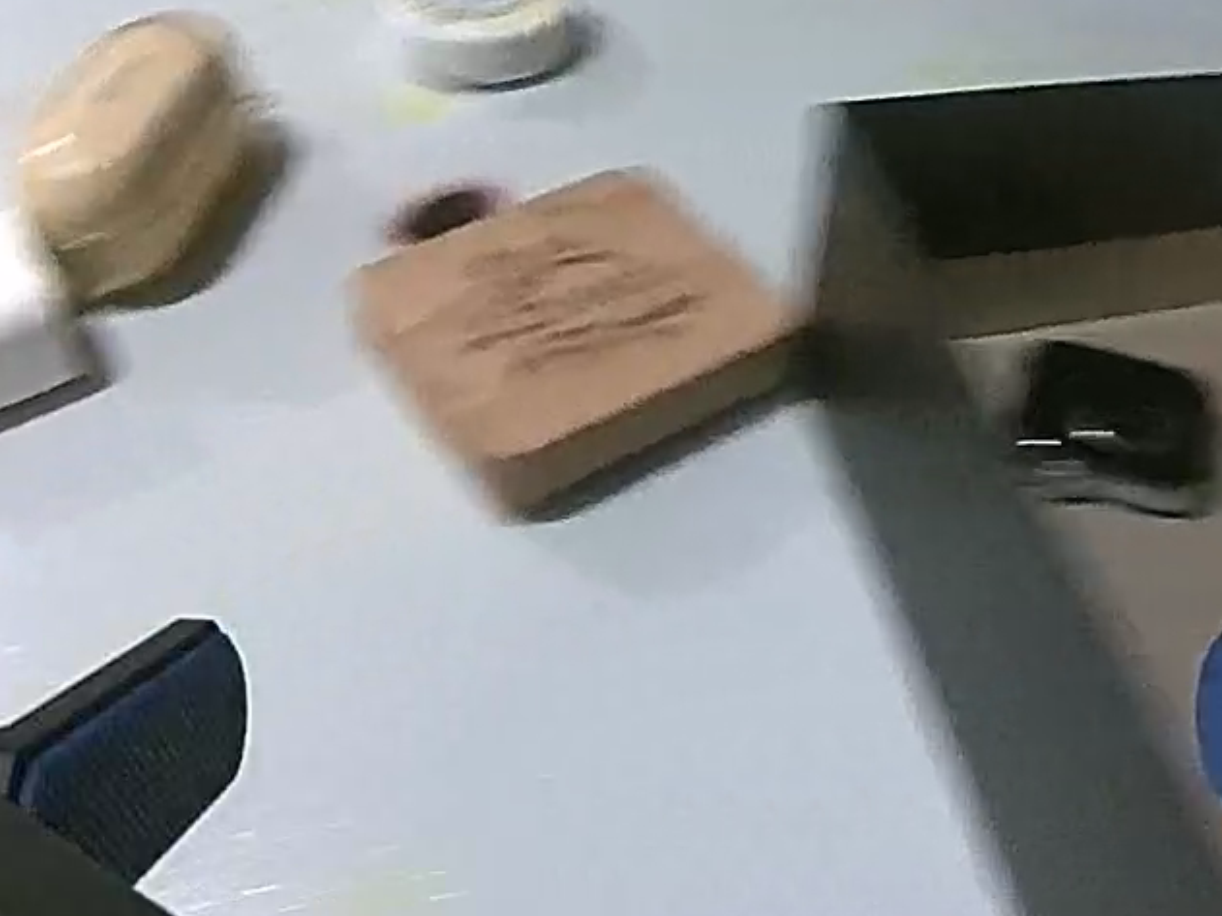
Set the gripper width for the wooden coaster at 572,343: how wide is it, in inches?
3.0 inches
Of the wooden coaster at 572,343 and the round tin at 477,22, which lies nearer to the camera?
The wooden coaster
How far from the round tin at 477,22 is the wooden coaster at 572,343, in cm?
12.5 centimeters
